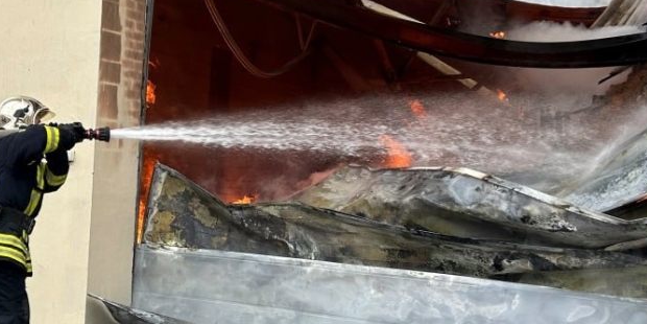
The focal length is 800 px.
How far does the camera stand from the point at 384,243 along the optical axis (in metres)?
4.88

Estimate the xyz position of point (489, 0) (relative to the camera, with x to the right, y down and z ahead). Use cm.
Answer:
(176, -172, 892)

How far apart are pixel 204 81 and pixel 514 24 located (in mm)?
3462

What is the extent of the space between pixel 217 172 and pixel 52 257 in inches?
133

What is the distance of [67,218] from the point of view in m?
5.19

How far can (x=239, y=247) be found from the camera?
5296 mm

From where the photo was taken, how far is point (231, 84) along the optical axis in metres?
8.75

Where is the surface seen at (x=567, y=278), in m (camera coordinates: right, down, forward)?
(1.26, 0.61, 4.28)

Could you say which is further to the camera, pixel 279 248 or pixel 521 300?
pixel 279 248

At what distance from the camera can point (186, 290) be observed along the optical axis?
207 inches

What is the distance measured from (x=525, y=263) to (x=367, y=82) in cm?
512

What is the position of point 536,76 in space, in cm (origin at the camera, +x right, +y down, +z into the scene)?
(207, -82, 816)

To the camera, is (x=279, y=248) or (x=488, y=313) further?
(x=279, y=248)

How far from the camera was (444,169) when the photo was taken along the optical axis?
487 cm

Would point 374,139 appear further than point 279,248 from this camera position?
Yes

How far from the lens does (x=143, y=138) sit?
5.45 m

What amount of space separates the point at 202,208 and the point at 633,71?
3.42 meters

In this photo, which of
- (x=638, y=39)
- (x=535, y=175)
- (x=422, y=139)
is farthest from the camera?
(x=422, y=139)

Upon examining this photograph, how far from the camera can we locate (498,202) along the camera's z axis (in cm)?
446

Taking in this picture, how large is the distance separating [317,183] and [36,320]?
7.45 ft

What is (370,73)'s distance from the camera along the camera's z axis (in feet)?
30.5

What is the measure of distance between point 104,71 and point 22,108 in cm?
87

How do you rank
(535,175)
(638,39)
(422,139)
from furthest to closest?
(422,139) > (638,39) > (535,175)
